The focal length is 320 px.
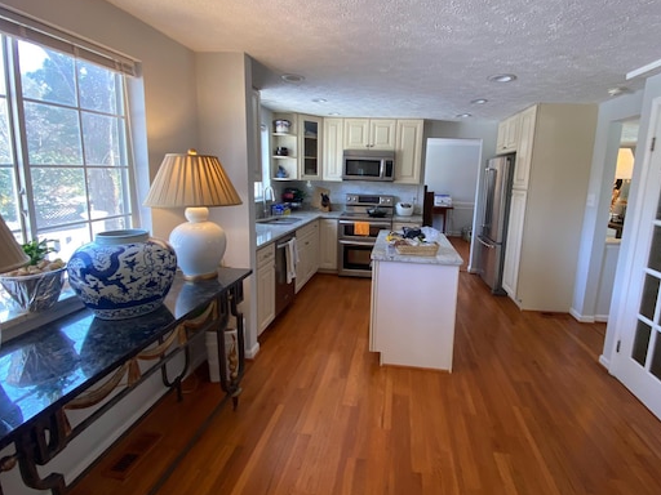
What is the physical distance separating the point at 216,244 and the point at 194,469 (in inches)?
45.1

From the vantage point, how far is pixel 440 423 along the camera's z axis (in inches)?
77.5

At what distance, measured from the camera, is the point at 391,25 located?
161 centimetres

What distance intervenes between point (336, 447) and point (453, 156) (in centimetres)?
766

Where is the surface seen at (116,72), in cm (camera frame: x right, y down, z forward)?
(-112, -94, 176)

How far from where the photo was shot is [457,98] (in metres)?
3.04

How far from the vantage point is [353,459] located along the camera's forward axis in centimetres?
175

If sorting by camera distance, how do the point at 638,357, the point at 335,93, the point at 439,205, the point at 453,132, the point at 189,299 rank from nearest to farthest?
the point at 189,299 < the point at 638,357 < the point at 335,93 < the point at 453,132 < the point at 439,205

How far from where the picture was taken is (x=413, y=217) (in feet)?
14.8

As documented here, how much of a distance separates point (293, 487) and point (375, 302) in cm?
127

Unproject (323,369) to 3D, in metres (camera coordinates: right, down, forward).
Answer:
(-0.03, 0.93, 2.51)

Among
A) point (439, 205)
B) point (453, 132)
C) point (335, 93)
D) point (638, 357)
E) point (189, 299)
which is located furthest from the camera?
point (439, 205)

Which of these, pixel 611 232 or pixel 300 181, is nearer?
pixel 611 232

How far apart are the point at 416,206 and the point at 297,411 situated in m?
3.57

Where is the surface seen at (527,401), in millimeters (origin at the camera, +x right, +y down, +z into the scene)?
(1361, 1048, 2112)

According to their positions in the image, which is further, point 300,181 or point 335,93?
point 300,181

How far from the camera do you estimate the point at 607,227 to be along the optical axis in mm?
2971

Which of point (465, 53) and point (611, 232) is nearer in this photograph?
point (465, 53)

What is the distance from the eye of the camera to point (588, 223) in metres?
3.05

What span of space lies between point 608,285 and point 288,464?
350 cm

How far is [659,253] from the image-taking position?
1.96m

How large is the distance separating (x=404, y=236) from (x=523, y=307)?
1.91m

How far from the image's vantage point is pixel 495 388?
88.5 inches
